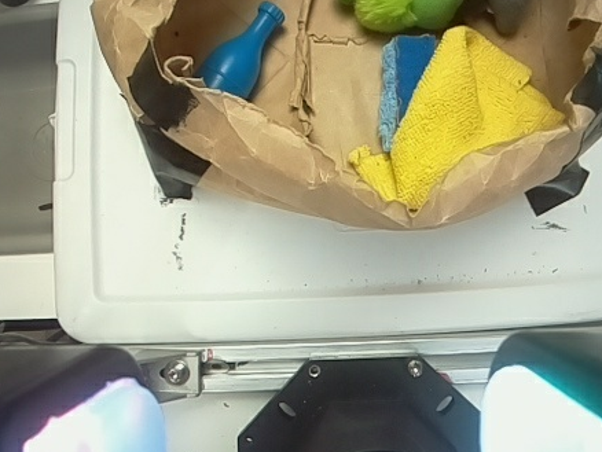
Distance of the blue bottle at (239,52) relative to the white tray at (436,276)?
1: 0.7 inches 2: 7.2 inches 3: 1.6 inches 4: 3.4 inches
Answer:
2
Distance of point (430,344) relative to point (223,316)?
1: 20.0 inches 2: 5.1 inches 3: 10.1 inches 4: 2.6 inches
Answer:
2
Distance of point (473,140) relative to the brown paper bag nest at (285,160)?
1: 2.9 inches 2: 5.1 inches 3: 1.6 inches
Answer:
2
Distance of point (289,110) relative to point (564,81)?
1: 3.2 inches 2: 2.2 inches 3: 6.8 inches 4: 4.7 inches
Answer:
3
